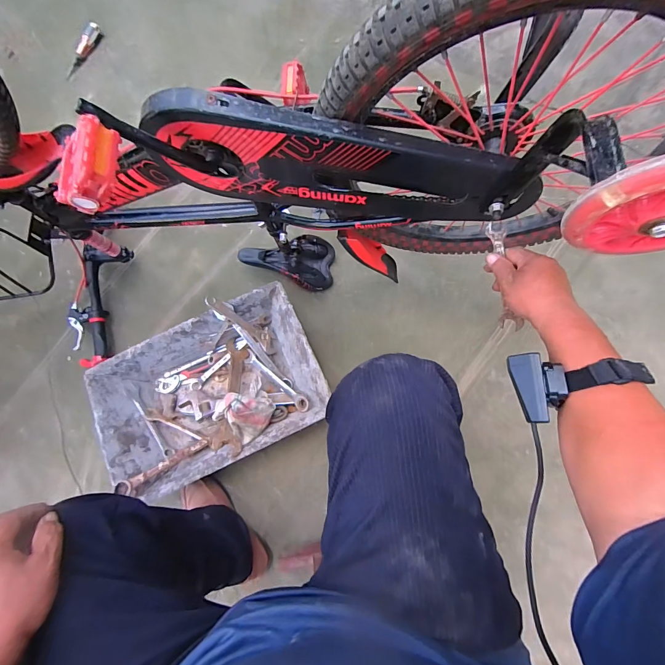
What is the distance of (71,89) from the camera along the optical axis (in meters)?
0.981

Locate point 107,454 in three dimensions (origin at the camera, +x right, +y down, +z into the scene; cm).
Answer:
(-47.3, 25.7, 73.4)

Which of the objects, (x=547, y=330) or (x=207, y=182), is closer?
(x=547, y=330)

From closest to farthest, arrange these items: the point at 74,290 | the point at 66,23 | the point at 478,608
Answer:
the point at 478,608, the point at 74,290, the point at 66,23

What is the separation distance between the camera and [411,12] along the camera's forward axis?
0.284 m

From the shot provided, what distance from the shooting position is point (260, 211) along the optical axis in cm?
62.2

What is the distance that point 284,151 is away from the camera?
0.403 m

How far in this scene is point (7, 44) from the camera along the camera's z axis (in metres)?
1.016

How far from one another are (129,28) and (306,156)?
112.0cm

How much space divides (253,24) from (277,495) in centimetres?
128.3

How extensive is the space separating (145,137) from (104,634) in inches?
20.34

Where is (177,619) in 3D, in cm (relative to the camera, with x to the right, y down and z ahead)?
(-17.2, 31.7, 38.7)

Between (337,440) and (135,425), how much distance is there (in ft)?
2.024

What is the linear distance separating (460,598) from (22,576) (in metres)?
0.405

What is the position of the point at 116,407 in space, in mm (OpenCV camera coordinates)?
(-484, 169, 783)

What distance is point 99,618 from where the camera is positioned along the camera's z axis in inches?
14.68

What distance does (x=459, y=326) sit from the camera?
2.677ft

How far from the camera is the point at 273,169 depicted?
43.7 cm

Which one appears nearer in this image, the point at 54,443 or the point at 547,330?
the point at 547,330

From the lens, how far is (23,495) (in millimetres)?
824

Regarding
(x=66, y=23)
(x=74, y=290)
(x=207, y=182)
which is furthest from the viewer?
(x=66, y=23)

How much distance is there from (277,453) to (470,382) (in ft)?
1.534
